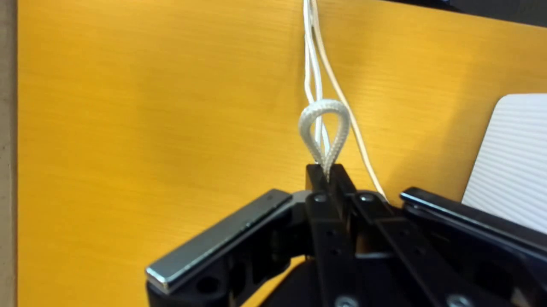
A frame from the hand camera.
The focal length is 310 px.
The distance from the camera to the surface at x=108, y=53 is 37.5 centimeters.
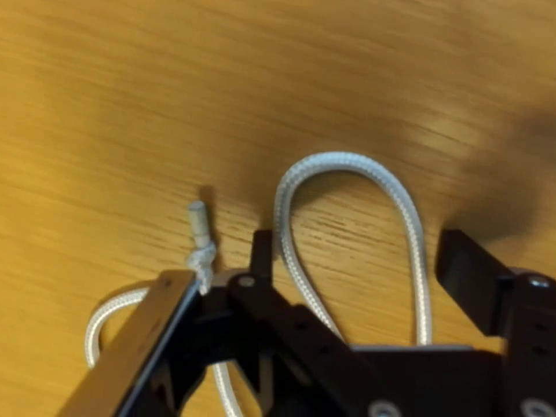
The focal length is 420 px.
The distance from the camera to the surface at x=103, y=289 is 18.7 centimeters.
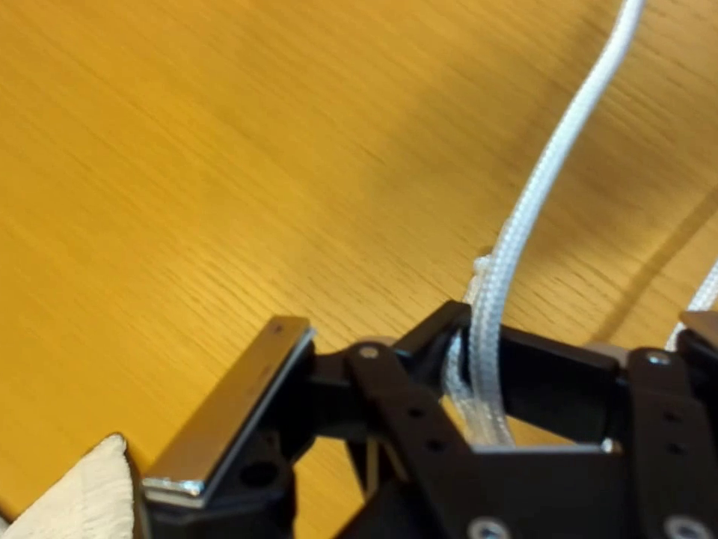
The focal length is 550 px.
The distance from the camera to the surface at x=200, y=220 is 27.2 centimeters.
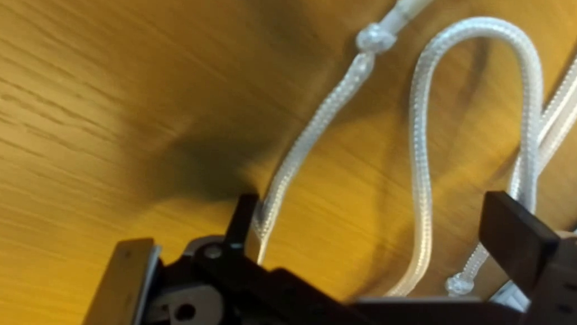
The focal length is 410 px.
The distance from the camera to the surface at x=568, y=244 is 11.6 centimeters.
